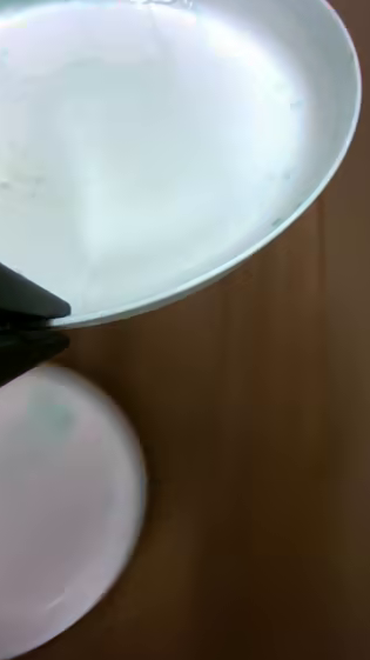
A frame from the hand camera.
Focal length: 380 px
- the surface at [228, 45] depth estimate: 5.1 inches
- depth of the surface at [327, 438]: 14.1 inches
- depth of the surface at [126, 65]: 5.1 inches
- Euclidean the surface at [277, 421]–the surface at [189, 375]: 3.7 inches
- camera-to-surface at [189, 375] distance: 12.6 inches
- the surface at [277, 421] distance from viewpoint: 13.5 inches
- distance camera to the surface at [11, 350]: 2.5 inches
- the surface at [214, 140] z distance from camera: 4.5 inches
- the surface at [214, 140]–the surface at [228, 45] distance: 1.7 inches
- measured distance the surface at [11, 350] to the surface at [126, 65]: 4.5 inches
